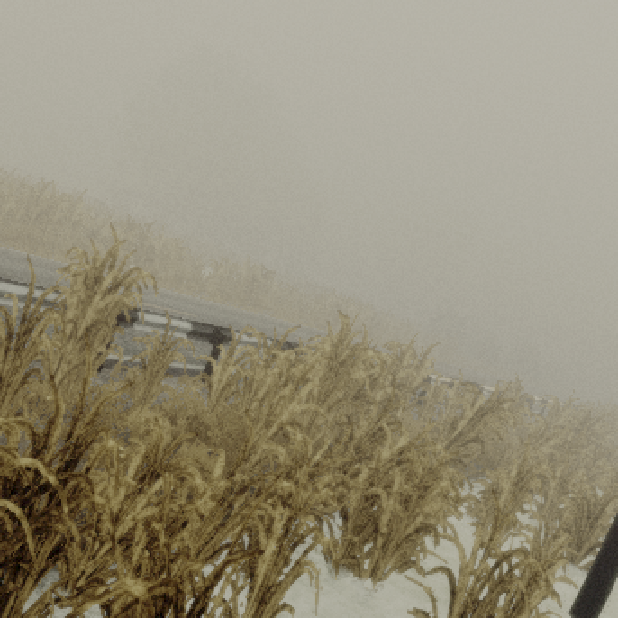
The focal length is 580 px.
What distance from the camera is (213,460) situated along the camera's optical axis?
221 inches

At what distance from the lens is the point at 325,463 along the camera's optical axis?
5.06 meters

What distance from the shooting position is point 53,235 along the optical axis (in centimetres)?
1728

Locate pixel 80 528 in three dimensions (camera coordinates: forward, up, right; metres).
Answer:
(3.35, -1.28, -1.33)

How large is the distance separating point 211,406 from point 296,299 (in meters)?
22.6

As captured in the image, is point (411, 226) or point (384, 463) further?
point (411, 226)

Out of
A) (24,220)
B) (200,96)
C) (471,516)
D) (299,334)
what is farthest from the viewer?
(200,96)

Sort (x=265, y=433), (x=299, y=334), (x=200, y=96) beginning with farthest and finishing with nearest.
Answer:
(x=200, y=96) → (x=299, y=334) → (x=265, y=433)

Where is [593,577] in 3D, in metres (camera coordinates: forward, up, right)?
(6.70, -3.15, 3.34)

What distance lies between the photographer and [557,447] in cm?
1296

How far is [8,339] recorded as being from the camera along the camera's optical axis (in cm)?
438

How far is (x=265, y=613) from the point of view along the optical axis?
3994 mm

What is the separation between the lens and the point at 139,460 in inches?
156

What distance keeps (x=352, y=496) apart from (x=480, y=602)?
5.03 ft

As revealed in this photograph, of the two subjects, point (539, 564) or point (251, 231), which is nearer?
point (539, 564)

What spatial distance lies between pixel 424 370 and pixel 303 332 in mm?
8457

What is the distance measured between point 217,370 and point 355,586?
2.80 meters

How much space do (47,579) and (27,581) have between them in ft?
3.38

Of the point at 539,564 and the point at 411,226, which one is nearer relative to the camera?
the point at 539,564

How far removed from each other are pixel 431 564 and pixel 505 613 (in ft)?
9.85

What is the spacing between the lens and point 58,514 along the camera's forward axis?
296 cm
